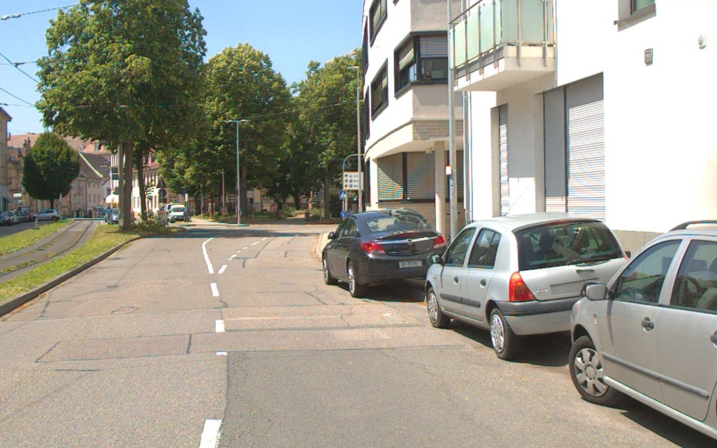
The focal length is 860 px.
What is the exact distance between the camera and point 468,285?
10103 millimetres

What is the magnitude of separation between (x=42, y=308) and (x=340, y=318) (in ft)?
19.2

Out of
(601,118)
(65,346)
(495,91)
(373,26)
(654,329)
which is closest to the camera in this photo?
(654,329)

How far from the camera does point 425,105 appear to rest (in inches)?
1017

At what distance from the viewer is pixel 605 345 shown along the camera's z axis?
679cm

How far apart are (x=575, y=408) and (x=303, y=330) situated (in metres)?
5.14

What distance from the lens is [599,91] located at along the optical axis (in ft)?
46.4

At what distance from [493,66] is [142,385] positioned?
976cm

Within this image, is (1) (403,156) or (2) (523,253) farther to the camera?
(1) (403,156)

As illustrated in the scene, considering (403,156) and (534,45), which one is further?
(403,156)

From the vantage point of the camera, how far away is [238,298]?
1574 cm

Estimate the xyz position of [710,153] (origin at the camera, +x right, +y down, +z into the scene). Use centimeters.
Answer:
(443, -84, 1076)

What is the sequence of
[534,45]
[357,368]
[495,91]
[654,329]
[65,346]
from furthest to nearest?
1. [495,91]
2. [534,45]
3. [65,346]
4. [357,368]
5. [654,329]

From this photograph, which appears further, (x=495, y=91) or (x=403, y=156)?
(x=403, y=156)

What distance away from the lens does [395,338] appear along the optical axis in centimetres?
1069

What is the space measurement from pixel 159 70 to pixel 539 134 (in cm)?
3844

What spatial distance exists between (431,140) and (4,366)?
17968 millimetres

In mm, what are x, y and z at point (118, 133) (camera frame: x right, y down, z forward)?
(-14013, -5063, 50317)

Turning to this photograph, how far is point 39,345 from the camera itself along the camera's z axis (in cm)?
1072

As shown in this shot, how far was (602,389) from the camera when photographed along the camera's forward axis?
7.14m

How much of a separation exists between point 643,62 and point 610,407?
6734 millimetres

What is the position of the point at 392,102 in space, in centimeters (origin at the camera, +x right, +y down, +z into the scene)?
(119, -401, 2963)

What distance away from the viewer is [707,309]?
5405 mm
